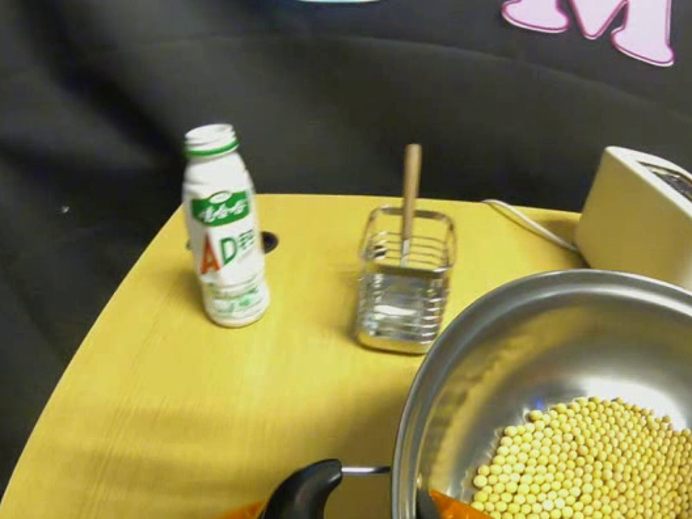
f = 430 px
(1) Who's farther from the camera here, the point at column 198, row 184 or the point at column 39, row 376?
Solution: the point at column 39, row 376
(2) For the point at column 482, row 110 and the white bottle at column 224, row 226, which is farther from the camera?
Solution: the point at column 482, row 110
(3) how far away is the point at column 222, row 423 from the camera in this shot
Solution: approximately 28.3 cm
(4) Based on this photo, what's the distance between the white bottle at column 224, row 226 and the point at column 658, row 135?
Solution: approximately 81.4 cm
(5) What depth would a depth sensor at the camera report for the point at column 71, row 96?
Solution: approximately 51.8 cm
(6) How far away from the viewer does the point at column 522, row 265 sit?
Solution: approximately 50.4 cm
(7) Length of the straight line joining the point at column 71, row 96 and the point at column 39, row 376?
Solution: approximately 53.0 cm
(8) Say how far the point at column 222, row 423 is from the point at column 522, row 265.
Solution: approximately 40.6 cm
